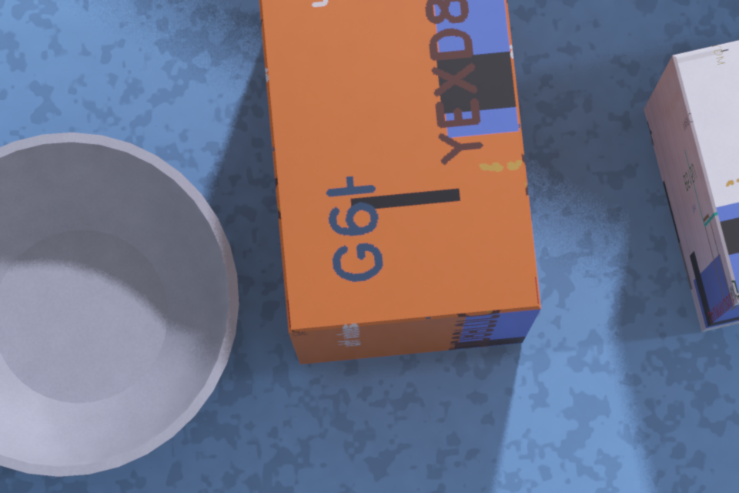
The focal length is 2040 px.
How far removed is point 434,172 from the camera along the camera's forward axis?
573 mm

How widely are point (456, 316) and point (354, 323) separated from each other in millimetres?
28

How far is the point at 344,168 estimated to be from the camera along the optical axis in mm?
573

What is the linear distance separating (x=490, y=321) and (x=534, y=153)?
0.295ft

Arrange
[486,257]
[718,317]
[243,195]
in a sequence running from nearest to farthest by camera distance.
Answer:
[486,257] → [718,317] → [243,195]

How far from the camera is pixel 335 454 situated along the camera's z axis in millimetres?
639

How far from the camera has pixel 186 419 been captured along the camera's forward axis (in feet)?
1.990

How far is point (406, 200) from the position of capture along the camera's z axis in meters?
0.571

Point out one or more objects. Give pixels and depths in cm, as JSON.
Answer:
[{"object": "bowl", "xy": [105, 303], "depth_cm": 64.4}]

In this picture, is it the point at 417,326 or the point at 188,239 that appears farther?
the point at 188,239

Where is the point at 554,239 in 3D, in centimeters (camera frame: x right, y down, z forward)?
(5.9, -0.2, 65.0)

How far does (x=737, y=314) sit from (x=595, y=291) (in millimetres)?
51

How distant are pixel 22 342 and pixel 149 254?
0.159 ft

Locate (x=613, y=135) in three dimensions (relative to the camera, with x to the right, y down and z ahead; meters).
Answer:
(0.079, -0.036, 0.656)

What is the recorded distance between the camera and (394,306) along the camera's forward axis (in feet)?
1.858

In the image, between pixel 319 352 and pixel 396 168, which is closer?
pixel 396 168

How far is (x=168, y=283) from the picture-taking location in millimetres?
643

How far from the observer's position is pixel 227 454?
639mm
